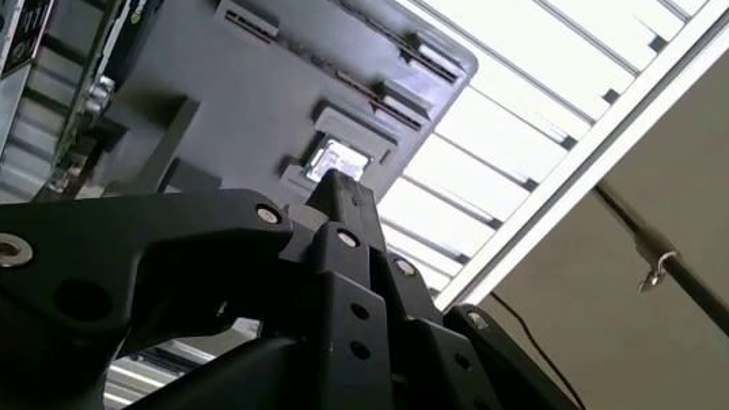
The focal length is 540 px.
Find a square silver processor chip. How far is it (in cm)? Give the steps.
Position in the image: (331, 155)
Edges: (313, 155), (361, 178)
Apparent size = √((361 - 313)² + (178 - 155)²) = 53 px
Real size ≈ 3.6 cm
Depth = focal length × real size / apparent size = 540 × 3.6 / 53 = 36.7 cm
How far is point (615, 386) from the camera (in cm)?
169.3
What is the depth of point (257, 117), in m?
0.355
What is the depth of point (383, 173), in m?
0.376
